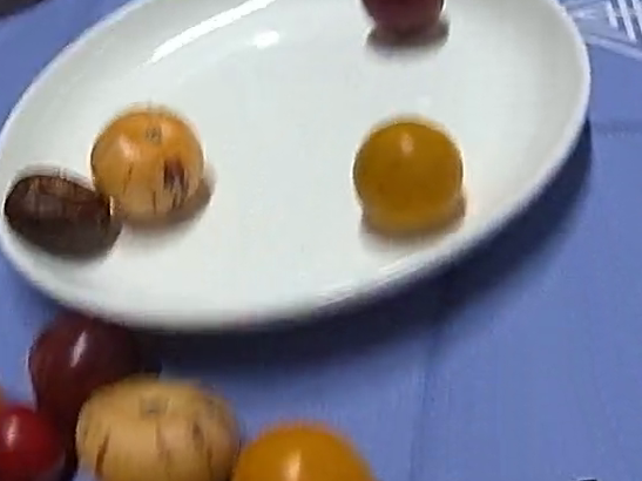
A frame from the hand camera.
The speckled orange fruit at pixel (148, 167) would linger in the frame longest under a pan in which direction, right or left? Left.
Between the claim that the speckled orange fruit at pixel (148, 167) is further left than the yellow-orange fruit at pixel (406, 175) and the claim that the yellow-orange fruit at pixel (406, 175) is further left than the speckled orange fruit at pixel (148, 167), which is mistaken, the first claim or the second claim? The second claim.
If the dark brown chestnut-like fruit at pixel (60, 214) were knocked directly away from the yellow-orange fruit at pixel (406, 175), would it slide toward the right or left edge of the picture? Left.
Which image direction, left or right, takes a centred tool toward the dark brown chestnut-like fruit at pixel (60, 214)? Left.
